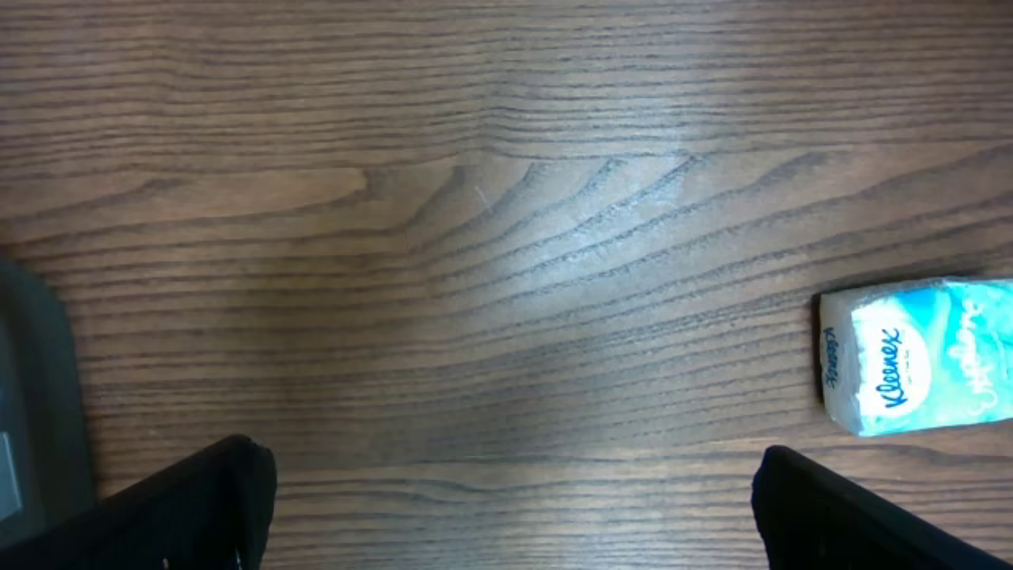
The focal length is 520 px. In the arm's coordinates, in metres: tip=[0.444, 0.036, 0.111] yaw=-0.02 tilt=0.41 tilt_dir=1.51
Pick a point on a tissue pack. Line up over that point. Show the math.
Tissue pack: at (915, 334)
Spot straight below the gripper: (500, 355)
Gap right in the image ≈ 0.151 m
Gap up in the image ≈ 0.014 m
Image right, in the arm's axes = (cos(yaw), sin(yaw)) = (cos(-0.02), sin(-0.02)) = (1.000, -0.020)
Image up, in the arm's axes = (-sin(yaw), cos(yaw)) = (0.020, 1.000)
Move = gap right * image right + gap up * image up = 0.151 * (1.000, -0.020) + 0.014 * (0.020, 1.000) = (0.151, 0.011) m
Target = tip + move = (0.444, 0.036) + (0.151, 0.011) = (0.595, 0.047) m
Length of the move = sqrt(0.151^2 + 0.011^2) = 0.151 m
Lined up before moving (within 0.02 m)? 0.151 >= 0.02, so no
